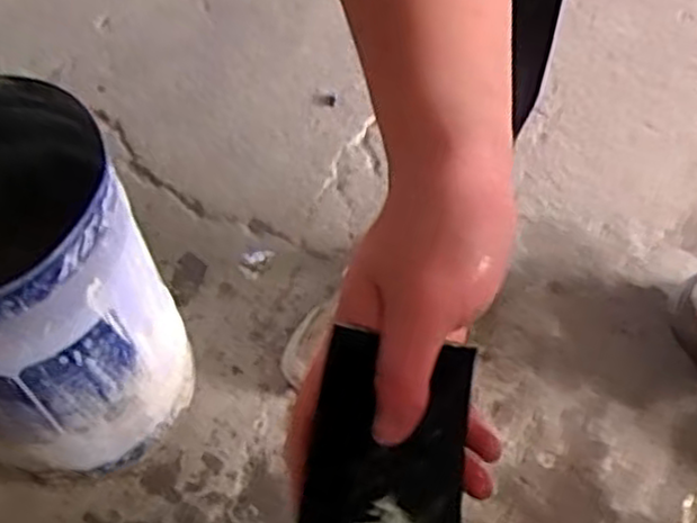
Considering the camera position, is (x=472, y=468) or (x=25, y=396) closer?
(x=472, y=468)

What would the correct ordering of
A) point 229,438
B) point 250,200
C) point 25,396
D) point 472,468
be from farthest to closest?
point 250,200 → point 229,438 → point 25,396 → point 472,468

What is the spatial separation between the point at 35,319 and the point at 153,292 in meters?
0.172

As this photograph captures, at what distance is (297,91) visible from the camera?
1254mm

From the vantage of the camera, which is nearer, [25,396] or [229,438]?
[25,396]

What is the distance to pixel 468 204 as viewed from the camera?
1.073 ft

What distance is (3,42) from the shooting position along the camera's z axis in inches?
55.58

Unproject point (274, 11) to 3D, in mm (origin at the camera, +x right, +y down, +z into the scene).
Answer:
(-122, -396, 1363)

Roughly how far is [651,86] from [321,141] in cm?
50.1

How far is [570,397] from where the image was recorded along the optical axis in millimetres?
941

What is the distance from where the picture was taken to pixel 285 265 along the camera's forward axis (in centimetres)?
105.4

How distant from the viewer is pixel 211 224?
1113mm

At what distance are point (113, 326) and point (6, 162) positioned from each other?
196mm

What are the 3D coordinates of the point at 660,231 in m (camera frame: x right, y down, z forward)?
(0.404, -0.035, 1.068)

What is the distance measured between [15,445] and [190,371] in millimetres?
215

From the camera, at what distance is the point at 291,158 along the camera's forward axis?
117.6cm

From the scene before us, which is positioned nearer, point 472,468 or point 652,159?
point 472,468

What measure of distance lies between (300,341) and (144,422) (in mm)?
199

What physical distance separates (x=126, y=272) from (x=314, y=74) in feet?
2.009

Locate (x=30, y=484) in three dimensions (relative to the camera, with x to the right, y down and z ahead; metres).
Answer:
(-0.360, 0.253, 0.877)

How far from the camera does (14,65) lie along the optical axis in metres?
1.340

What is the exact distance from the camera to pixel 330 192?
1.135 metres

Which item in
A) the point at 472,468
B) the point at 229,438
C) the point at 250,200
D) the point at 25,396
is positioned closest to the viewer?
the point at 472,468
